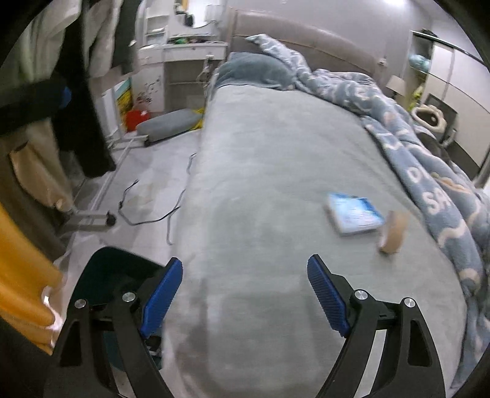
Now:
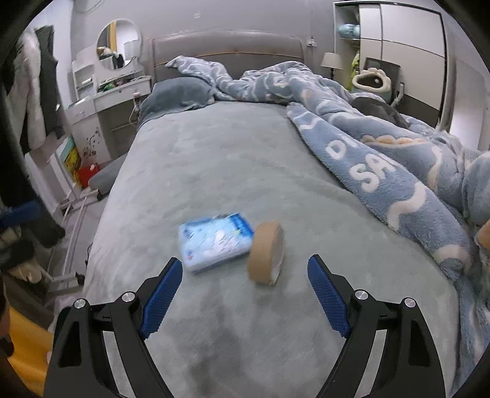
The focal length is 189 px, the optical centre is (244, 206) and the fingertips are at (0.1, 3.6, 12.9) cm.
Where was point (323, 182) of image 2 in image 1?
[405, 196]
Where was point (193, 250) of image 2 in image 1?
[348, 216]
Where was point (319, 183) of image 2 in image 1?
[403, 196]
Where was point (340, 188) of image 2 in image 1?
[413, 204]
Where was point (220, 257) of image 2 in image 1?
[362, 227]
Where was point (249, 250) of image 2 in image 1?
[377, 227]
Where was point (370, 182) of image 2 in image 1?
[434, 208]
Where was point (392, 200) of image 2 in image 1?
[445, 225]
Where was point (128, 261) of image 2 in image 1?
[272, 213]
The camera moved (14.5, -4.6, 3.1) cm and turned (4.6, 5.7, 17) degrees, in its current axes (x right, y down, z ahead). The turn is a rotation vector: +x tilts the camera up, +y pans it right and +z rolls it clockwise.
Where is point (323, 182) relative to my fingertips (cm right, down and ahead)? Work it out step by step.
Same point in image 1: (405, 196)
Lens distortion: too large to triangulate
Depth ≈ 26.2 cm
Right of the camera ≈ 11.8 cm
Down from the camera ≈ -3.6 cm
From the fingertips = (right, down, depth) - fingertips = (11.8, -3.6, 26.2) - (0.1, 3.6, 12.9) = (11.7, -7.2, 13.3) cm
If I closed now, would that point be between the fingertips? no
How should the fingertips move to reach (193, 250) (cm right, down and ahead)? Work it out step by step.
Same point in image 1: (348, 216)
Lens distortion: too large to triangulate
Depth ≈ 17.0 cm
Right of the camera ≈ -4.8 cm
Down from the camera ≈ 4.2 cm
From the fingertips = (right, down, depth) - fingertips = (-4.8, 4.2, 17.0) - (0.1, 3.6, 12.9) = (-4.9, 0.6, 4.1) cm
If I closed now, would that point be between the fingertips? no
